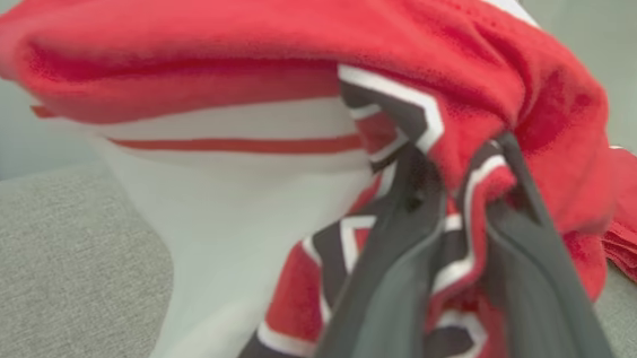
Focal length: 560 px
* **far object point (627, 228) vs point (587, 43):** point (587, 43)
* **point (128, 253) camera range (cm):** 38.5
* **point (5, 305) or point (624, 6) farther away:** point (624, 6)
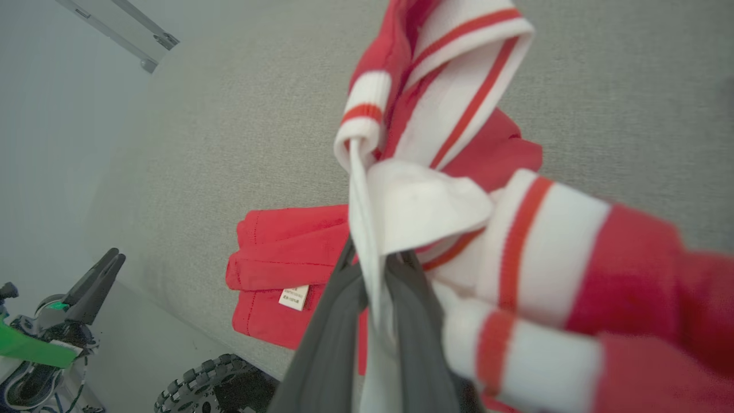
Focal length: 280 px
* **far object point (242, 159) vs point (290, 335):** point (242, 159)
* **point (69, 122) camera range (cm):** 85.3
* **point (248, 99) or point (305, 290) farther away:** point (248, 99)
